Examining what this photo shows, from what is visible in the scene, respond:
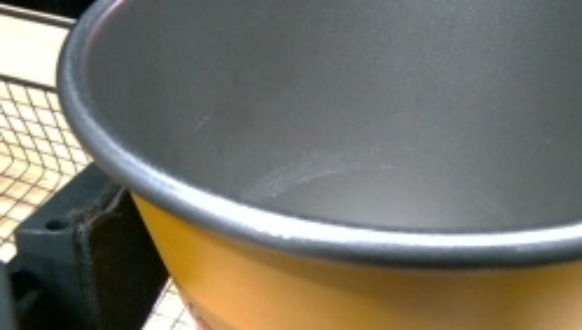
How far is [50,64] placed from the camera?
427mm

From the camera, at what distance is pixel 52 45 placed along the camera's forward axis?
449mm

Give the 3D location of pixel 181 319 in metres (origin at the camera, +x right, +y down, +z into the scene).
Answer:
(-0.053, 0.076, 0.258)

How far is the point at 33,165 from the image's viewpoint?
0.341 meters

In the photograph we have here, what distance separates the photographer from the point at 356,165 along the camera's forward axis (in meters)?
0.111

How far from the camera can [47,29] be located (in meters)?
0.470

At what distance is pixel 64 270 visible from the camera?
0.067 m

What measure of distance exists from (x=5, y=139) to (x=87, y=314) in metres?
0.341

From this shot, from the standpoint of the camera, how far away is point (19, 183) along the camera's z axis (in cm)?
33.2

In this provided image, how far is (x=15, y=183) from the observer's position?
332mm

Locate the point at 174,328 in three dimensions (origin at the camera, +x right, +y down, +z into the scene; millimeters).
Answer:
(-56, 79, 254)

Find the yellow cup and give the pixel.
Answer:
(421, 214)
